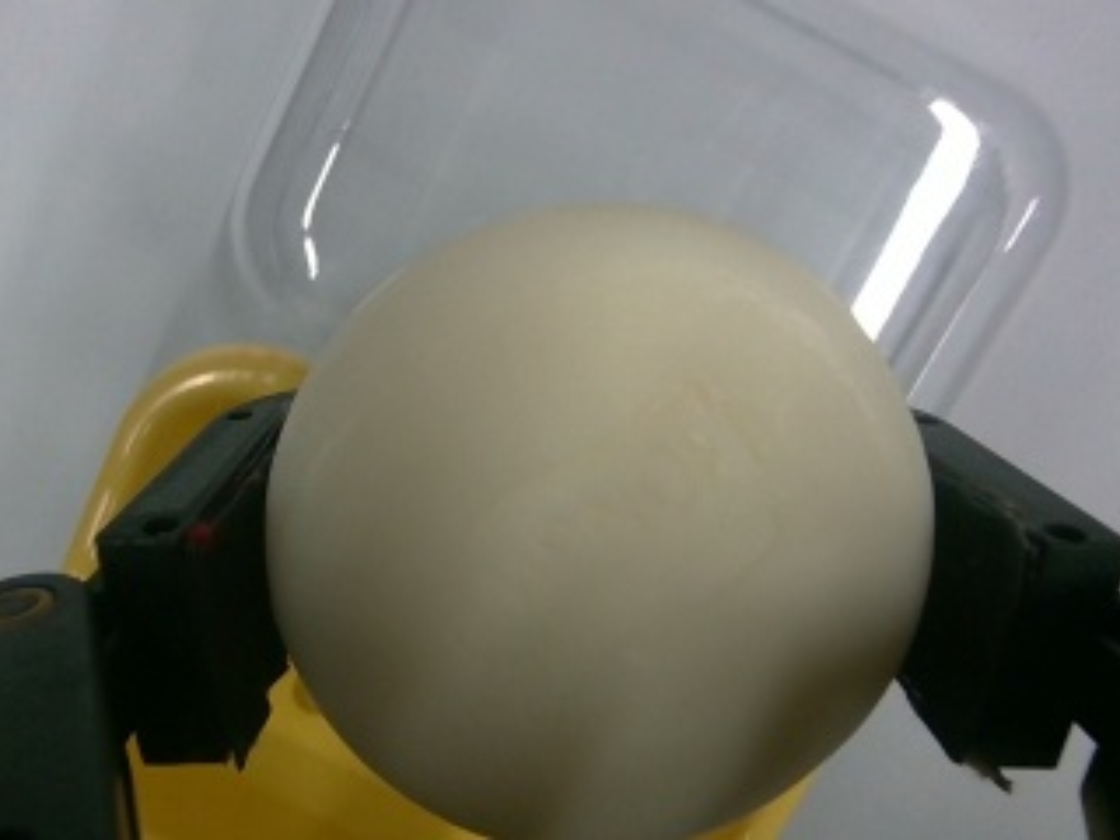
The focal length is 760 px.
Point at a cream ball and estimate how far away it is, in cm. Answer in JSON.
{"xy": [600, 502], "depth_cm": 6.7}
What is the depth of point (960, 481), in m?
0.08
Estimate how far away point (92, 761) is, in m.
0.05
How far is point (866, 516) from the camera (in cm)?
7.0
